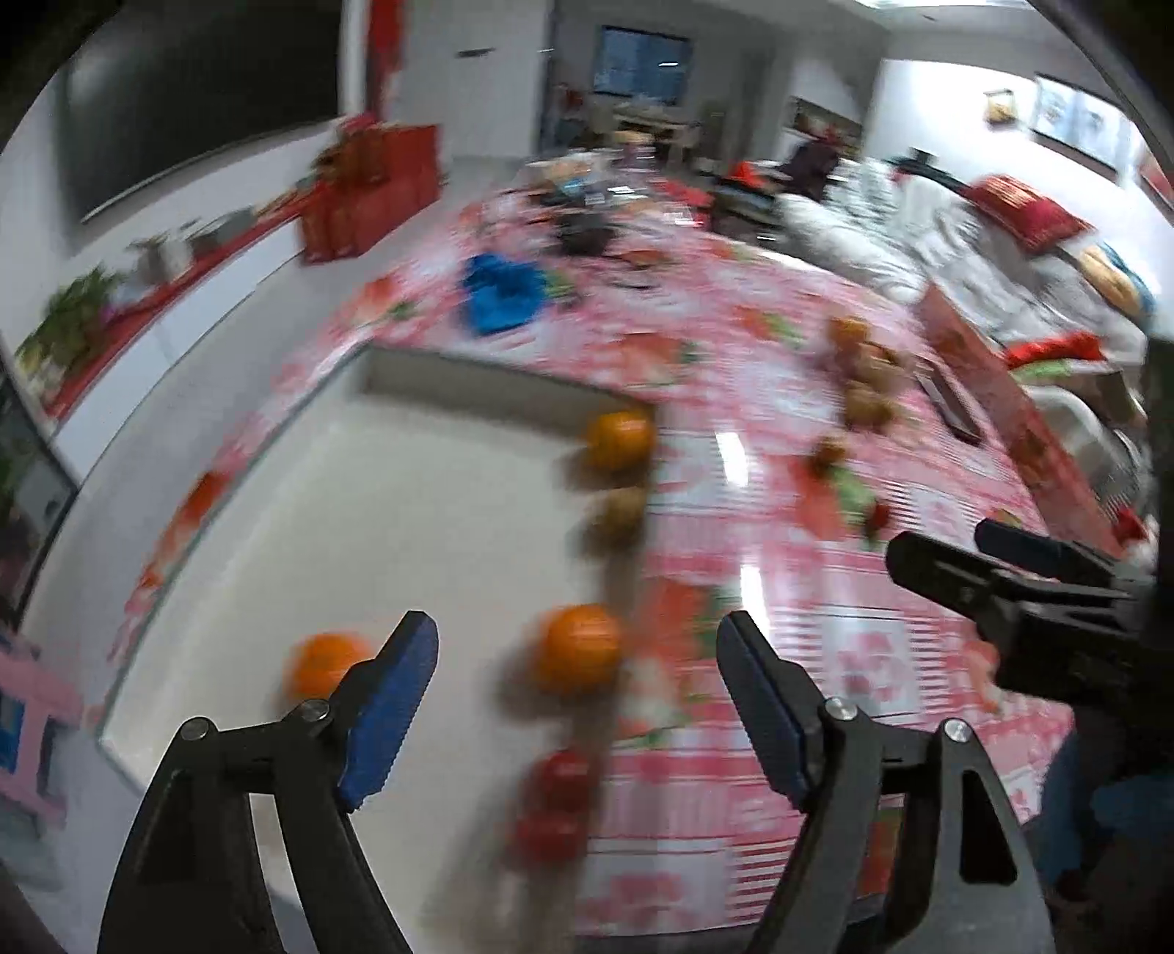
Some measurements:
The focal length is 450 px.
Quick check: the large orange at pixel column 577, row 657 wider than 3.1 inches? No
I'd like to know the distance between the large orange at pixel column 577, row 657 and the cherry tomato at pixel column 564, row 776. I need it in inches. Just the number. 1.8
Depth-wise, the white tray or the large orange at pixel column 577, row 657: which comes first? large orange
